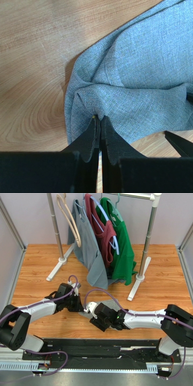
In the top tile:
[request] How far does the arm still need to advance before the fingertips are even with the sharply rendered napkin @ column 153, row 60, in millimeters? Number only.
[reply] 67
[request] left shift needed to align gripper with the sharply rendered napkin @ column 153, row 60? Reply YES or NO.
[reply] NO
